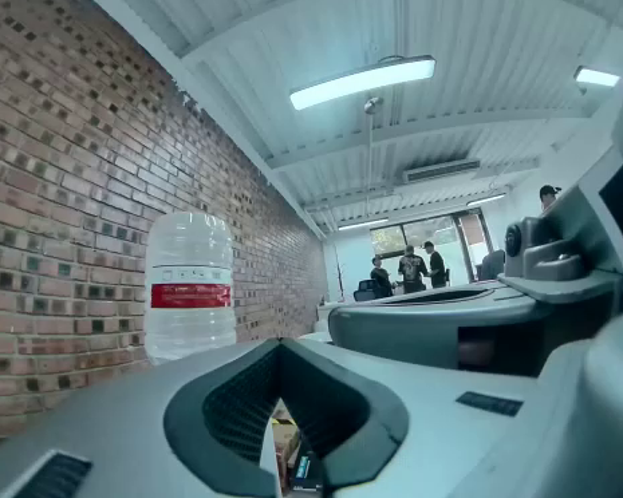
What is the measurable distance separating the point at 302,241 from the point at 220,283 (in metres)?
3.059

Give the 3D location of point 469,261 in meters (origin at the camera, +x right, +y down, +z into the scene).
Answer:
(3.993, 0.381, 4.529)

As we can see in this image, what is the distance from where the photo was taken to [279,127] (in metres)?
2.085

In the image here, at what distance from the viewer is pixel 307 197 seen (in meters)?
3.836

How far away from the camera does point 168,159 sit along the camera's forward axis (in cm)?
84.4

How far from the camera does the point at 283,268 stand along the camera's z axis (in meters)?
2.345

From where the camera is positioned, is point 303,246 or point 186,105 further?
point 303,246

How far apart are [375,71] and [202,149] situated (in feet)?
4.529

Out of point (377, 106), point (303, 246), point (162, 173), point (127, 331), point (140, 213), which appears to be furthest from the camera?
point (303, 246)

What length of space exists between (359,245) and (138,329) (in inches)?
172.63

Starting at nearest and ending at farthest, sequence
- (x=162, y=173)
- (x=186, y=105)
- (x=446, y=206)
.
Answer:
1. (x=162, y=173)
2. (x=186, y=105)
3. (x=446, y=206)

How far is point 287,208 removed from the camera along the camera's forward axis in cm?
294.5

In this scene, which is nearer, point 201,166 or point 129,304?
point 129,304

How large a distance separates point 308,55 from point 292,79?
0.281 metres

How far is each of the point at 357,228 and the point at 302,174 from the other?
2.080 meters

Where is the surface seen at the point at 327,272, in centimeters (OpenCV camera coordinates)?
(37.3, 54.0, 464.7)

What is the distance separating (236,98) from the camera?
1.568 meters

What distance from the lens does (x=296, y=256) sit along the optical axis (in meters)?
2.987

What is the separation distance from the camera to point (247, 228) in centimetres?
164.1

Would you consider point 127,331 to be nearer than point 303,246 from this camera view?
Yes

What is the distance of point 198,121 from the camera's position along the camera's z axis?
1.119m

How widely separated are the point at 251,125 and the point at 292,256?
5.846 feet

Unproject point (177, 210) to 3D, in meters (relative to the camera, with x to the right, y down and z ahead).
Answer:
(-0.697, -0.193, 0.899)
